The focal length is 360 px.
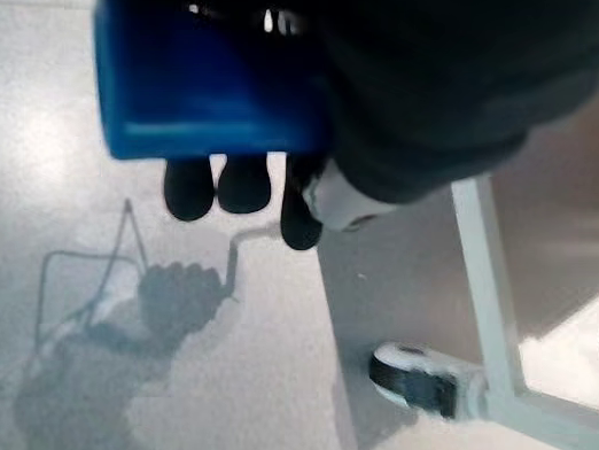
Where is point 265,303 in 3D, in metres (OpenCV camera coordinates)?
(-0.047, 0.106, 0.470)

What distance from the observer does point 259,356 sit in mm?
456

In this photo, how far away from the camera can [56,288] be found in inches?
14.45

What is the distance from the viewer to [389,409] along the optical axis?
0.54 meters

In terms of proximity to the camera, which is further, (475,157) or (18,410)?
(18,410)

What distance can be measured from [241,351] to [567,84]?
0.44m

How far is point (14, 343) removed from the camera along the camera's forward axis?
0.34m

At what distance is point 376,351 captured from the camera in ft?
1.69

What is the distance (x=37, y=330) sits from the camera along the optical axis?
354 mm

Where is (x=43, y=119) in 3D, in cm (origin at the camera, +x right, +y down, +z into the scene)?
(-27.5, -11.2, 38.6)

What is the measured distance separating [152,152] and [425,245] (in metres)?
0.59

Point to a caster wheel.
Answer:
(417, 378)

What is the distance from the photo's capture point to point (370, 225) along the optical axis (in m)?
0.57

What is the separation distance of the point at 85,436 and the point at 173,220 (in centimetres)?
25.2

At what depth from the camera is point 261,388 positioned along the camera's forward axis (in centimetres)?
45.0

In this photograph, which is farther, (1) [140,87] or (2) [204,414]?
(2) [204,414]

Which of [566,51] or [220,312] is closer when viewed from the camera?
[566,51]
